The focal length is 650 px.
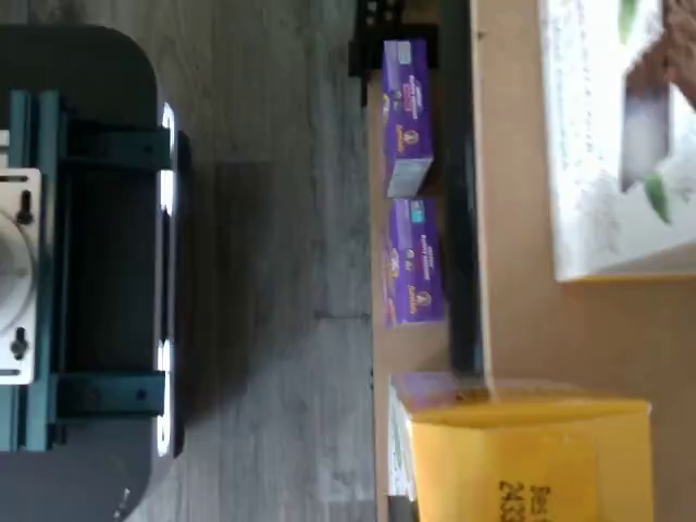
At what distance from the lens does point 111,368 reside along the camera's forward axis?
645mm

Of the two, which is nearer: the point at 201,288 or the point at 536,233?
the point at 536,233

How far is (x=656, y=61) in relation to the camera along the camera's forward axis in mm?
177

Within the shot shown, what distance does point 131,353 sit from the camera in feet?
2.123

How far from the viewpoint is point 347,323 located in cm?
98.6

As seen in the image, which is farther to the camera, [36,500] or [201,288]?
[201,288]

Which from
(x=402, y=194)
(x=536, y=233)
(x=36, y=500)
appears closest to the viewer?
(x=536, y=233)

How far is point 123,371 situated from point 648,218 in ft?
1.792

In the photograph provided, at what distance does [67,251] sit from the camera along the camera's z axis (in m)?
0.618

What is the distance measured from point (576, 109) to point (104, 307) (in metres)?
0.537

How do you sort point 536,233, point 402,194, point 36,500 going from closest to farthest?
1. point 536,233
2. point 36,500
3. point 402,194

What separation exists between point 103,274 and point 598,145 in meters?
0.550

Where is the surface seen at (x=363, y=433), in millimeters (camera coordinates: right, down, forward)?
(10, 236, 966)

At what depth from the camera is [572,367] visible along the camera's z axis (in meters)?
0.265

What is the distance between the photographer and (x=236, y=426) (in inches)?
37.81

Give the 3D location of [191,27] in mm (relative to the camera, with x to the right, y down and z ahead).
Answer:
(-259, -384, 1035)

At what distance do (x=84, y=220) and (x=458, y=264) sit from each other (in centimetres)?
47.3

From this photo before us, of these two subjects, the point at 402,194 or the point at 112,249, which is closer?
the point at 112,249

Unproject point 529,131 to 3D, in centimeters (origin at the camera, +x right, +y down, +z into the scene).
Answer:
(7.2, -5.9, 27.5)

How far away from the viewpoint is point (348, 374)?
0.976 metres

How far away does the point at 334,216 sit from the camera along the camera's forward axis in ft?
3.300

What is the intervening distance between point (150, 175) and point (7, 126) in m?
0.152

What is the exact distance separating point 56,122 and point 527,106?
0.479 m
